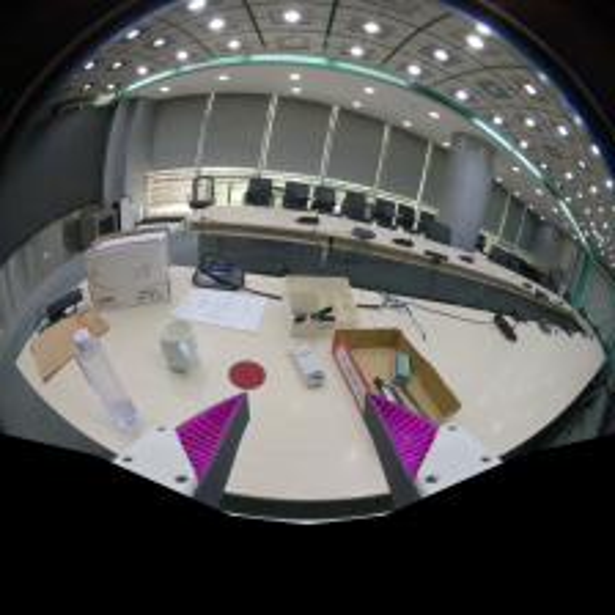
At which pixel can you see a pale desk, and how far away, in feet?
column 275, row 413, 1.6 ft

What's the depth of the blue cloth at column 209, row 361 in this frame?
I don't see any blue cloth in this image.

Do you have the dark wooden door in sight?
no

